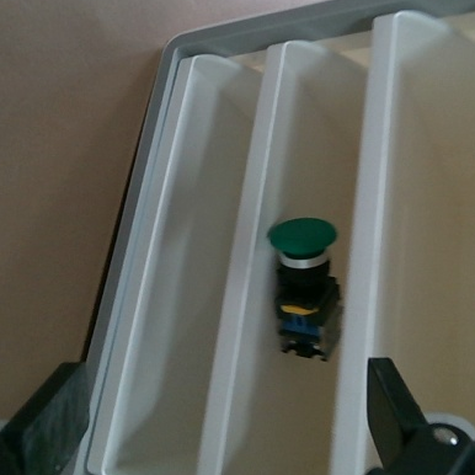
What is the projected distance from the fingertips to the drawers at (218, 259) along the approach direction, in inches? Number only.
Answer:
6.3
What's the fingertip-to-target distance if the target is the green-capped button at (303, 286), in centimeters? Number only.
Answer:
10.4
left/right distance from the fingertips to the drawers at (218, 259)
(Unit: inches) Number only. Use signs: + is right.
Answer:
-0.7
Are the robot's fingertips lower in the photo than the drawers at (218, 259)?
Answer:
yes
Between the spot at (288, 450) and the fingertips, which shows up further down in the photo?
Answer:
the spot at (288, 450)
